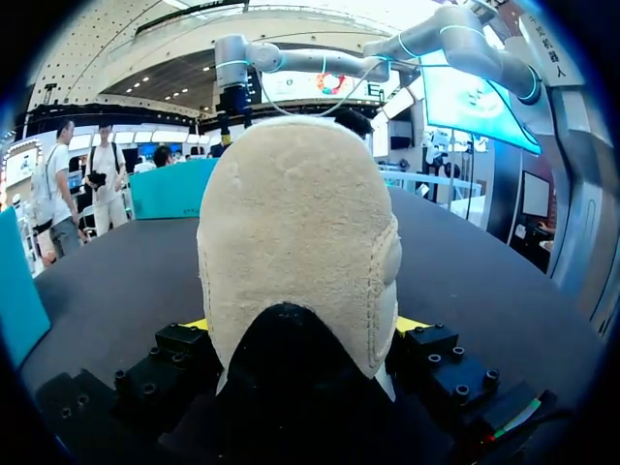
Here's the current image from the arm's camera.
point (431, 93) range from camera ... 37 inches
proximity winner point (422, 299) vs point (154, 206) ... Point (422, 299)
point (241, 266) camera depth ... 2 inches
point (142, 291) distance from lens ... 7 inches
measured depth of point (285, 87) ... 206 inches
depth of point (139, 277) ... 7 inches
